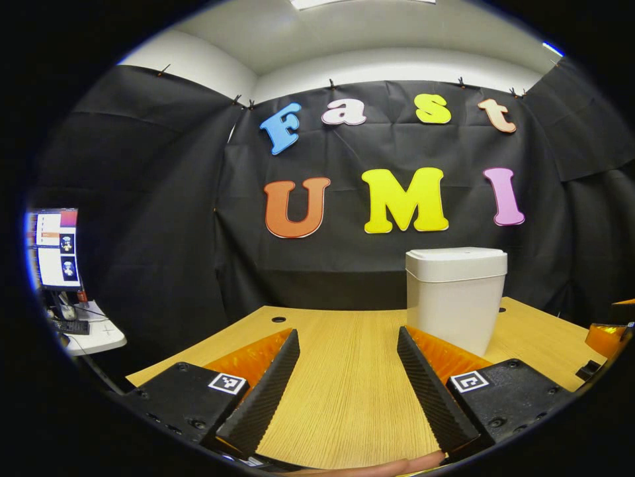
In the depth comparison of the spot at pixel <381, 259> and the spot at pixel <274, 321>, the closer one is the spot at pixel <274, 321>.
The camera is separated from the spot at pixel <305, 93> by 0.99 m.
The distance from the spot at pixel <399, 287> to the spot at pixel <274, 321> is 0.50 m.
From the viewpoint of this photo, the spot at pixel <323, 336> is 0.56 m away.
The estimated depth of the spot at pixel <338, 101> from the camera is 0.93 m.
The spot at pixel <266, 204> sits 0.95 m from the camera.
